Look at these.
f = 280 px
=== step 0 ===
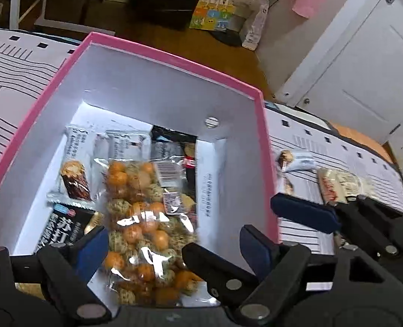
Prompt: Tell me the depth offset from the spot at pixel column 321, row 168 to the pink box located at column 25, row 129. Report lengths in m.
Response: -0.268

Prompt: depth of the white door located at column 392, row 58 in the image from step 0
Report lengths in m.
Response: 1.159

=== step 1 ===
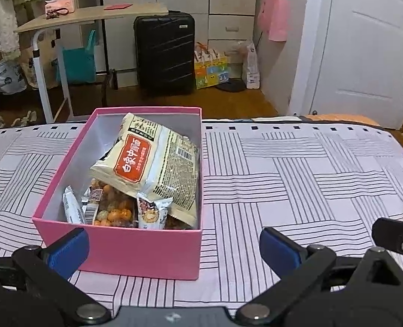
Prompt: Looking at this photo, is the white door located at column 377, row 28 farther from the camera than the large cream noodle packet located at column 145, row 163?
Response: Yes.

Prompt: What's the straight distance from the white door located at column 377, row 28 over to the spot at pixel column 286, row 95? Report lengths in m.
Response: 0.720

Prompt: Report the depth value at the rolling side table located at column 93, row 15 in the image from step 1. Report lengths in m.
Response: 0.865

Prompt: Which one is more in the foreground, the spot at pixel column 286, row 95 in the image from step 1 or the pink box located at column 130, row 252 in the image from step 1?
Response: pink box located at column 130, row 252 in the image from step 1

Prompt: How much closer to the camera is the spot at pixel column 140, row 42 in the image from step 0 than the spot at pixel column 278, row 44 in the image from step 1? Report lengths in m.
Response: 0.308

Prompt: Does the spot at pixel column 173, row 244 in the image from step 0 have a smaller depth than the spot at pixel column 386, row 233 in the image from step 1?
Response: No.

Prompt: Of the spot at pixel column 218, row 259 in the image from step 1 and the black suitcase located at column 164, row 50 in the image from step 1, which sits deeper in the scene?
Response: black suitcase located at column 164, row 50 in the image from step 1

